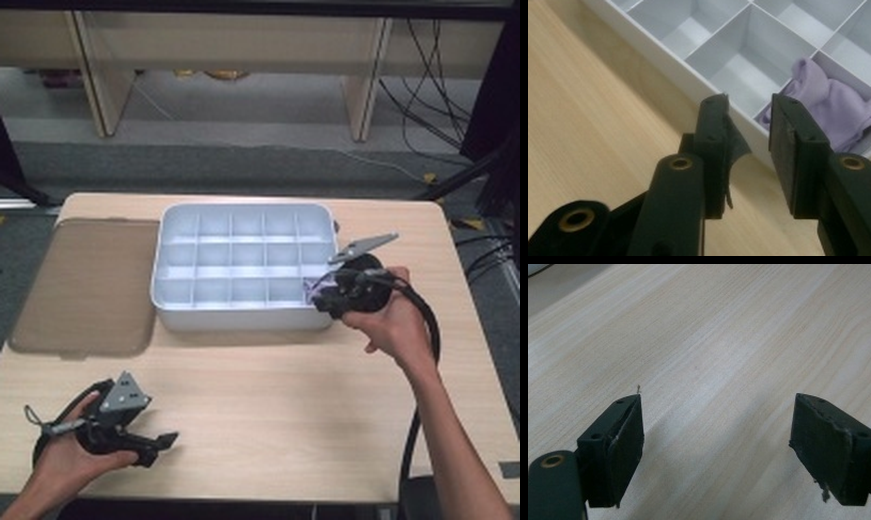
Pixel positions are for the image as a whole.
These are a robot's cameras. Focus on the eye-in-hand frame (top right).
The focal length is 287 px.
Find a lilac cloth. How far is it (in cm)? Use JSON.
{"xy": [832, 105], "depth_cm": 19.0}
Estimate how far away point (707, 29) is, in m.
0.27
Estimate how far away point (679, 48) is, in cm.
26.0
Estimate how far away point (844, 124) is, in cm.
18.3
